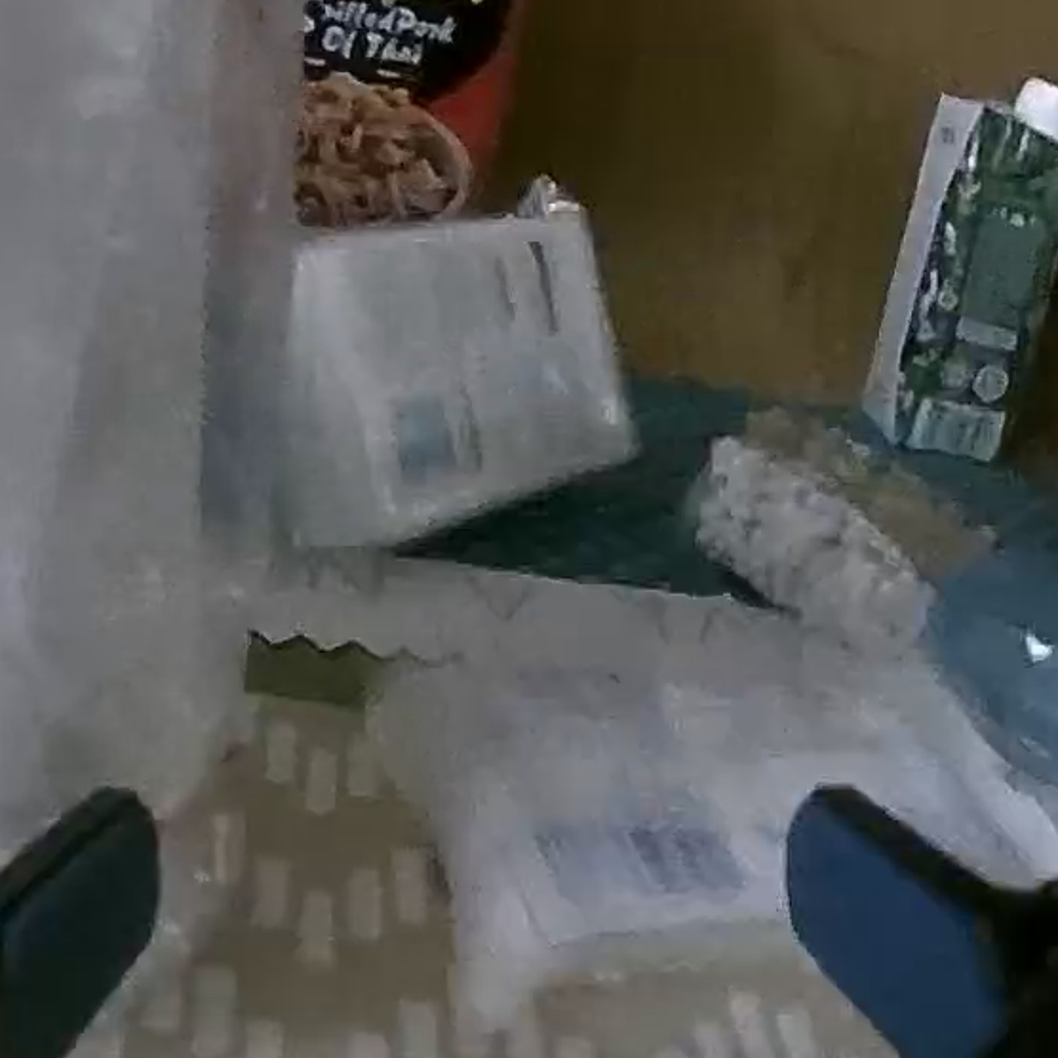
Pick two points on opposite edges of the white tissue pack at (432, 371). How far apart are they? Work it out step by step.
Actual size ≈ 6.6 cm
Opposite edges: (402, 225), (464, 521)
Size in the image = √((464 - 402)² + (521 - 225)²) = 302 px
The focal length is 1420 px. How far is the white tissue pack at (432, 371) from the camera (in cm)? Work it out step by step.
Depth = focal length × actual size / size in the image = 1420 × 6.6 / 302 = 31.0 cm
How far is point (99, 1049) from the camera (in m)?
0.16
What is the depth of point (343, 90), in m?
0.34
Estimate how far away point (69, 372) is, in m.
0.13
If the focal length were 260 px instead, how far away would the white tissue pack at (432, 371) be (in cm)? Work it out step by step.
Depth = focal length × actual size / size in the image = 260 × 6.6 / 302 = 5.7 cm
